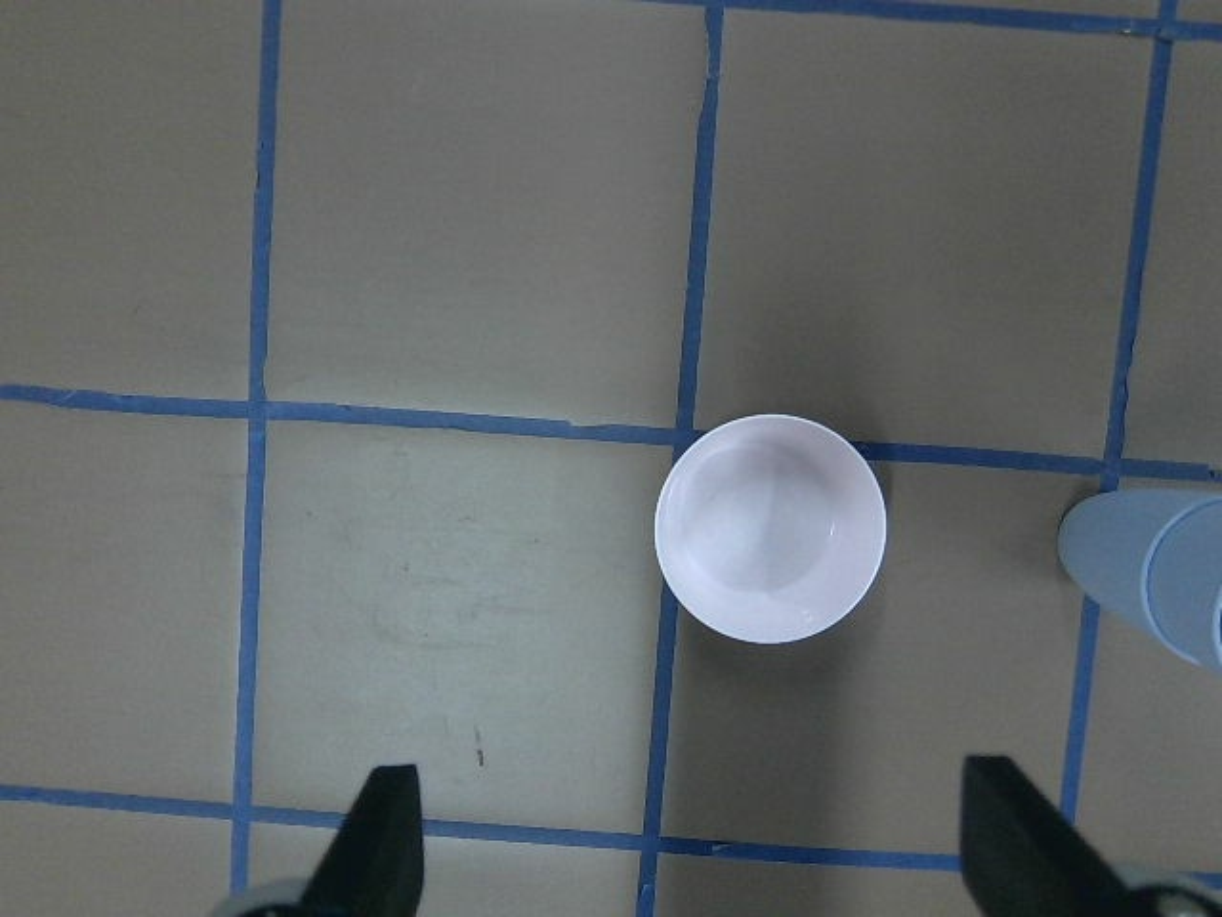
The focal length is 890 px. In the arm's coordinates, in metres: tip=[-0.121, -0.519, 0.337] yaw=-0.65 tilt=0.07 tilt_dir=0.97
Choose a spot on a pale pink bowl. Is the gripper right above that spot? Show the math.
Pale pink bowl: at (770, 530)
Where the gripper would land: (645, 539)
Offset right in the picture ≈ 0.070 m
Offset up in the picture ≈ 0.004 m
Picture right, in the arm's axes = (cos(yaw), sin(yaw)) = (cos(-0.65), sin(-0.65)) = (0.796, -0.605)
Picture up, in the arm's axes = (-sin(yaw), cos(yaw)) = (0.605, 0.796)
Move = offset right · picture right + offset up · picture up = 0.070 · (0.796, -0.605) + 0.004 · (0.605, 0.796) = (0.058, -0.039) m
New position = tip + move = (-0.121, -0.519) + (0.058, -0.039) = (-0.063, -0.558) m
Distance to move = √(0.058² + (-0.039)²) = 0.070 m
Lined up (within 0.02 m)? 0.070 ≥ 0.02, so no
